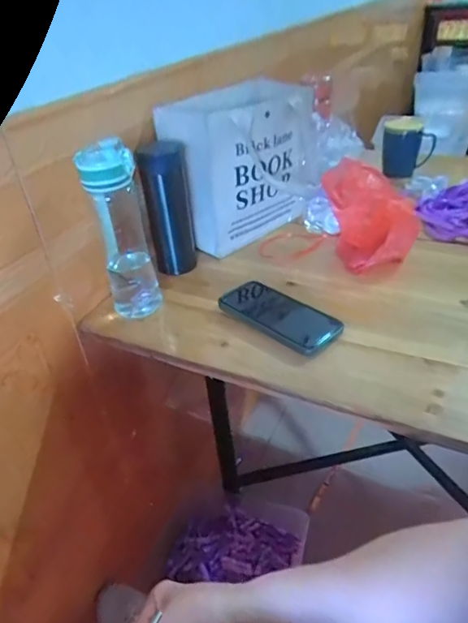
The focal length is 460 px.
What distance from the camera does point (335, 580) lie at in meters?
0.359

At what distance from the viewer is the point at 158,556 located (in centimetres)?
102.3

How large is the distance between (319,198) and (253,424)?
0.769 m

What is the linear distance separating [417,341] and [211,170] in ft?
1.256

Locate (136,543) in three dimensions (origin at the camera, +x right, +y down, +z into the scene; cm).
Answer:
(-21.0, 50.3, 99.1)

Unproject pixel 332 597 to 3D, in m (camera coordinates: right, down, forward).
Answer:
(0.076, 0.221, 0.354)

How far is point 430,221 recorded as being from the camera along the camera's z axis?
815mm

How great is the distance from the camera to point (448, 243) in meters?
0.751

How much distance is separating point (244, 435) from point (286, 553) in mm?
403

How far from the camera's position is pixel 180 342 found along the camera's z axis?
1.959 ft

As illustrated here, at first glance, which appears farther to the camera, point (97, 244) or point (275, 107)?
point (275, 107)

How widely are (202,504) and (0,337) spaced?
809 millimetres

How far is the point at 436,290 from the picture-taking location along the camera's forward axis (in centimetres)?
64.9

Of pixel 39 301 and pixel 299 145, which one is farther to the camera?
pixel 299 145

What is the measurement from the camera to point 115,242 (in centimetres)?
64.4

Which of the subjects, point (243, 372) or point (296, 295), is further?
point (296, 295)

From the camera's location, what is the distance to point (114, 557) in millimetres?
924

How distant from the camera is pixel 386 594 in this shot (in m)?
0.349

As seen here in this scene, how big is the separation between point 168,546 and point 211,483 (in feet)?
0.646

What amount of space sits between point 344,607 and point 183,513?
838 millimetres

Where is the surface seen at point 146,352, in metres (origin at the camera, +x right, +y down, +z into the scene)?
(-0.116, 0.054, 0.607)

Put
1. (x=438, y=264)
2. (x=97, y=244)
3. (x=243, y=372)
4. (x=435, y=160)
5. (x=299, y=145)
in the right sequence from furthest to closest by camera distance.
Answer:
(x=435, y=160)
(x=299, y=145)
(x=438, y=264)
(x=97, y=244)
(x=243, y=372)

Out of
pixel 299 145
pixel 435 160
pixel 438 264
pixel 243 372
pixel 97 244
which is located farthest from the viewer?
pixel 435 160
